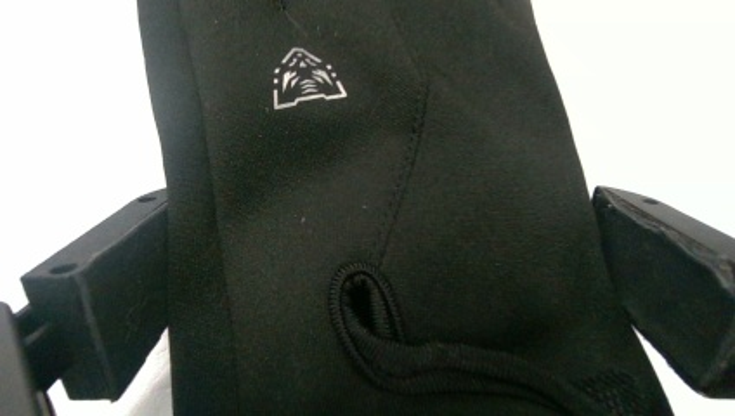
true distance the point at column 501, row 312 to the point at column 11, row 227 - 13.3 cm
true distance the point at column 513, row 328 to the point at column 479, row 300 - 1.0 cm
depth reading for the point at column 479, row 300 - 8.4 cm
distance from camera to the point at column 501, row 312 - 8.4 cm
less depth (the point at column 513, row 328 vs the point at column 11, row 227) - The point at column 513, row 328
